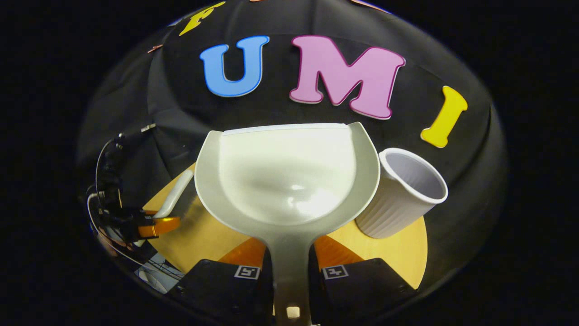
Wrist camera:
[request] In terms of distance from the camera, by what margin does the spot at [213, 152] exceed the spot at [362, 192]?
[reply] 0.033 m
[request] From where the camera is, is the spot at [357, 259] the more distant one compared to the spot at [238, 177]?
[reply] No
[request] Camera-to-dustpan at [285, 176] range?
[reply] 0.164 m
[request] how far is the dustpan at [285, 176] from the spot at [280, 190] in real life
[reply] 0.019 m
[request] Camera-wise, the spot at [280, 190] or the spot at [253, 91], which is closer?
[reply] The spot at [280, 190]
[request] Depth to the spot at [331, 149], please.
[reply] 0.170 m
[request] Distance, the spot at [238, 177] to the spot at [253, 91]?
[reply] 0.276 m
